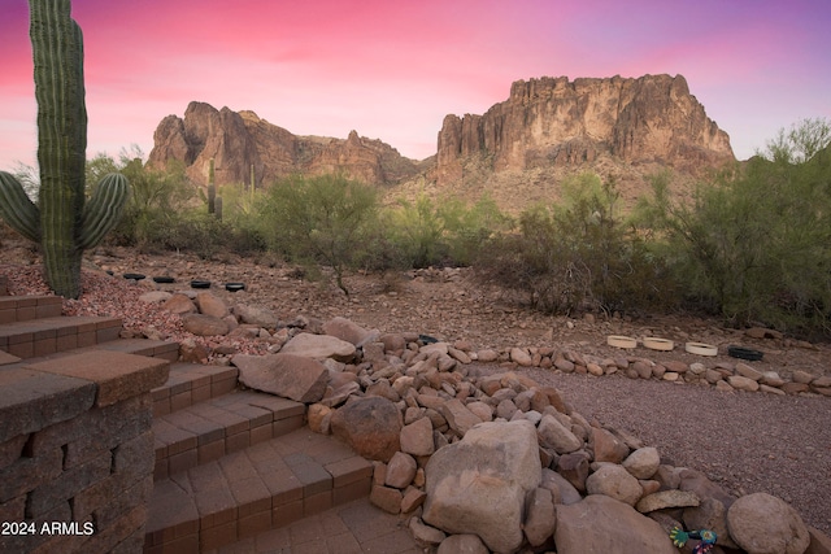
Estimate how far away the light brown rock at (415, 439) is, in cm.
310.7
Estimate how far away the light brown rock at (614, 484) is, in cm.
286.1
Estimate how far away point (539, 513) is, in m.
2.52
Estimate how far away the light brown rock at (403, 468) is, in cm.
292.0
